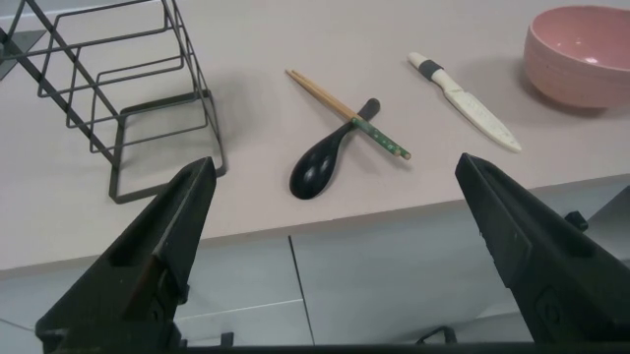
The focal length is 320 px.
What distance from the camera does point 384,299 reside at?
21.93 inches

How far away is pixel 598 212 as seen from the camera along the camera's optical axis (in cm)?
41.8

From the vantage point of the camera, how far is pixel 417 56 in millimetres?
458

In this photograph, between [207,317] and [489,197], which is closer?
[489,197]

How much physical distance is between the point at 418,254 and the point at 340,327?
336 millimetres

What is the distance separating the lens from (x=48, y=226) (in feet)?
1.023

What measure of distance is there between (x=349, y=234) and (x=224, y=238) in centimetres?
12.8

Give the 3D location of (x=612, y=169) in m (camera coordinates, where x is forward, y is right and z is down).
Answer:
(0.322, 0.302, -0.011)

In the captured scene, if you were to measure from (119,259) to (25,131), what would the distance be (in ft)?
1.564

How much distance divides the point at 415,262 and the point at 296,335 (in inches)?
14.05

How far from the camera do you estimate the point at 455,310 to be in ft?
2.299

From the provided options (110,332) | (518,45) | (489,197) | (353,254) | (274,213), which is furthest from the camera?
(518,45)

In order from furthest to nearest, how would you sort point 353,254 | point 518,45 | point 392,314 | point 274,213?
1. point 392,314
2. point 518,45
3. point 353,254
4. point 274,213

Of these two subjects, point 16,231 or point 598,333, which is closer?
point 598,333

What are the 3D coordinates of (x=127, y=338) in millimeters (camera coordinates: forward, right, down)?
(61, -35, 30)

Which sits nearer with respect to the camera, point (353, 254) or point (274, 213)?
point (274, 213)

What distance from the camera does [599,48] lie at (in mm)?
400

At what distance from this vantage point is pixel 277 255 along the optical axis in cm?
36.0

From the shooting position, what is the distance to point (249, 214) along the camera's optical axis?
11.98 inches

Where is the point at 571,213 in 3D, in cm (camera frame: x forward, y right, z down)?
(39.9, 32.2, 4.1)

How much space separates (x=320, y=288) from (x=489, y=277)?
305 millimetres

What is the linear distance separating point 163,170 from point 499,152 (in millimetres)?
360

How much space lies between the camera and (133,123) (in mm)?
404
